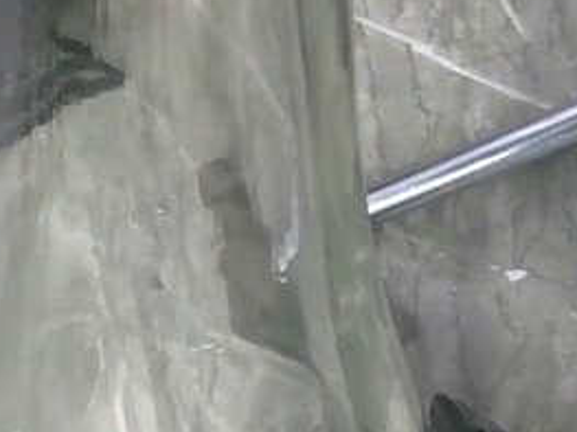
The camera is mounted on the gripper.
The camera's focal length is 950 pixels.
What's the depth of the point at (488,408) in this frame?
a: 456 millimeters b: 226 millimeters
-> b
The point at (439,365) is how far from the point at (538,351)?
a: 24 millimeters b: 44 millimeters c: 13 millimeters
-> a
What's the camera depth reading for the point at (516,231)?
a: 47 millimeters b: 134 millimeters c: 80 millimeters d: 224 millimeters
-> d
Let me know the depth of the point at (439,365).
a: 414 millimeters b: 129 millimeters c: 231 millimeters
-> c
What's the distance between the point at (516,231) and the point at (413,268)?
a: 14 millimeters b: 7 millimeters c: 27 millimeters d: 4 millimeters
-> c
Tell me if the point at (538,351) is nearer to the camera than 100 millimeters.
a: No b: Yes
-> a
